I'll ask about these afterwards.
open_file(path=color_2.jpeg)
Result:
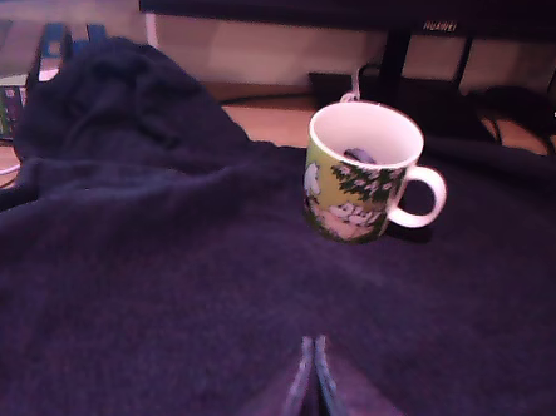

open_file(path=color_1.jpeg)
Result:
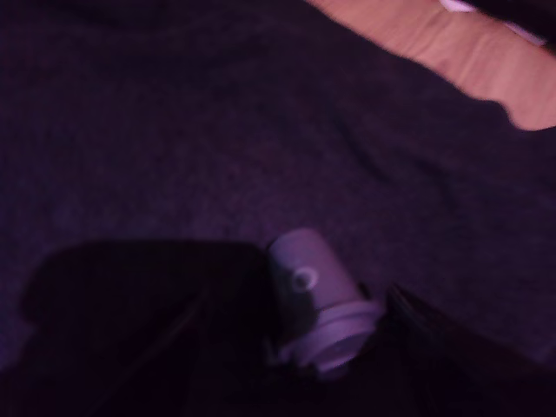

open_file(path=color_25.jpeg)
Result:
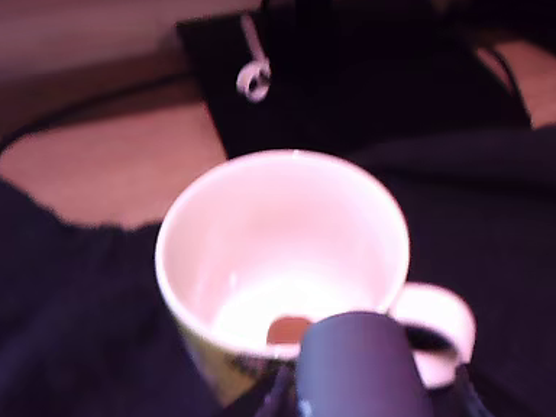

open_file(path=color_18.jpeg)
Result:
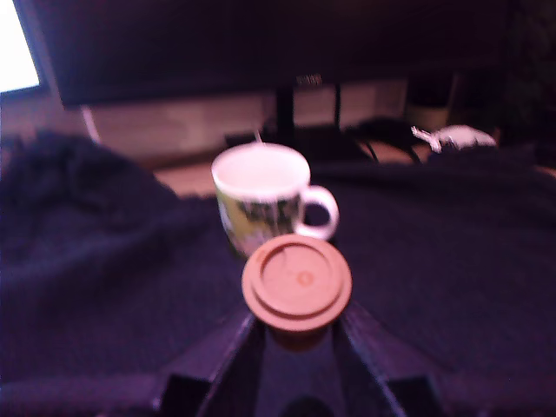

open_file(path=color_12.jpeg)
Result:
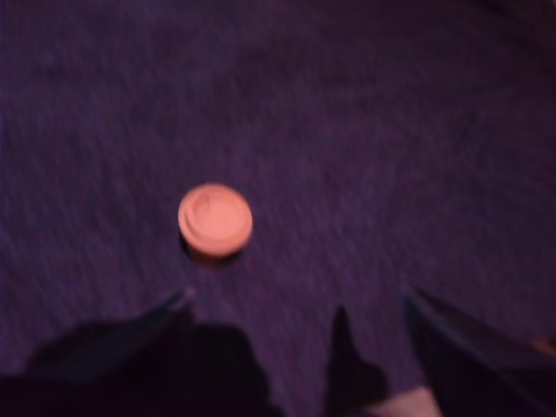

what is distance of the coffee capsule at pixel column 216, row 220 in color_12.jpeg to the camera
16.0 cm
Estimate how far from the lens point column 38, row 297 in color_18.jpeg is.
27.1 cm
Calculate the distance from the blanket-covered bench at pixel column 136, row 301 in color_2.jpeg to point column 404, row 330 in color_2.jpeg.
17.0 cm
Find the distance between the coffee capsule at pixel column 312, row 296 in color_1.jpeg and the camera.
11.8 cm
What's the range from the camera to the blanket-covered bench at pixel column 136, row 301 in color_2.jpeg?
34.9 cm
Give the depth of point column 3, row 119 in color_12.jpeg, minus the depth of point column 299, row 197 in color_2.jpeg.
-28.0 cm
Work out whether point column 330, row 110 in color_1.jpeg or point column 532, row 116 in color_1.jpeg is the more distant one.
point column 532, row 116 in color_1.jpeg
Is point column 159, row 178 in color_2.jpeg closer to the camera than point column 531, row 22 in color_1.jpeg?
nope
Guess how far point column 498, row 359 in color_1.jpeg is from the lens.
8.0 cm
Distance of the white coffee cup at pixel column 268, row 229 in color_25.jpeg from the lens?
25.5 cm
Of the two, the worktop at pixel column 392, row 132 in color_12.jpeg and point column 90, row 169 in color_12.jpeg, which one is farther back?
the worktop at pixel column 392, row 132 in color_12.jpeg
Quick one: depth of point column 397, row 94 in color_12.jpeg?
28.6 cm
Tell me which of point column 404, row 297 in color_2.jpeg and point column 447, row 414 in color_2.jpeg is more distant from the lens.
point column 404, row 297 in color_2.jpeg
